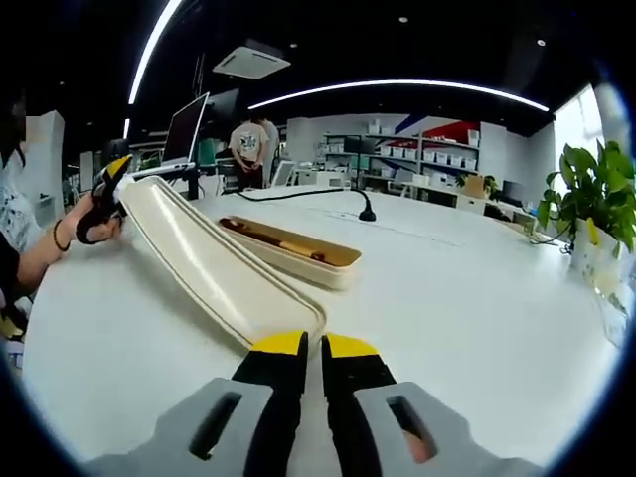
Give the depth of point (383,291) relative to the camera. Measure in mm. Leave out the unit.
189
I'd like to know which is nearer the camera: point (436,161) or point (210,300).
point (210,300)
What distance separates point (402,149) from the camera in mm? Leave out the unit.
4231
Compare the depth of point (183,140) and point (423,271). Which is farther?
point (183,140)
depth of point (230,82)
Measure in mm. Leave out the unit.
3002
